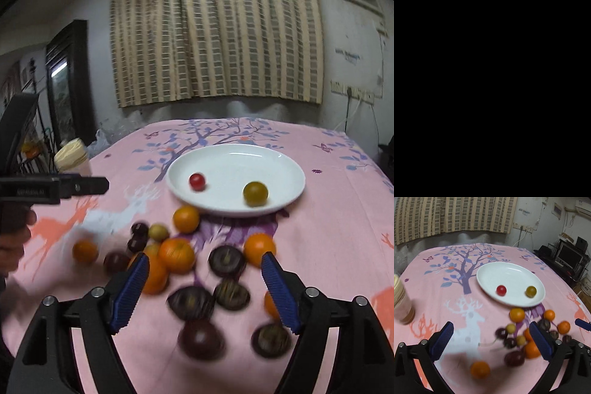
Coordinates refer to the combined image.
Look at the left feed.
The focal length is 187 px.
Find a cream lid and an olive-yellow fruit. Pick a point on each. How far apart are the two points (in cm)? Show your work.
Cream lid: at (71, 153), depth ≈ 31.9 cm
Olive-yellow fruit: at (255, 193), depth ≈ 27.2 cm
Gap across the image ≈ 37.9 cm
Depth gap = 31.9 − 27.2 = 4.7 cm
Total distance = √(gap across the image² + depth gap²) = √(37.9² + 4.7²) = 38.2 cm
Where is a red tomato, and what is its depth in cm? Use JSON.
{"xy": [197, 181], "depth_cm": 31.9}
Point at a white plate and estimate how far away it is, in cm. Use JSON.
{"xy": [281, 164], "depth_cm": 37.1}
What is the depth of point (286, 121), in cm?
103.1
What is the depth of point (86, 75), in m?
1.088
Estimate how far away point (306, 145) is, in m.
0.499
